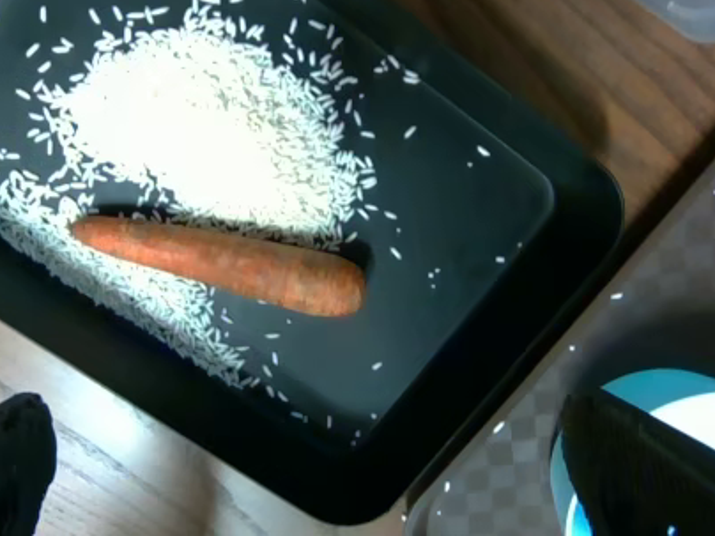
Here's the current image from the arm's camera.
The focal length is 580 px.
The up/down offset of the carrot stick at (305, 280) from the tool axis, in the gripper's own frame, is 2.2 inches down.
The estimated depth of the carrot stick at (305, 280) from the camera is 9.4 inches.
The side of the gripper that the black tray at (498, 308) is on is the right.
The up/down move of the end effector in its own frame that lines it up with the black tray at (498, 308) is 3.1 inches down.
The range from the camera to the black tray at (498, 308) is 10.2 inches.
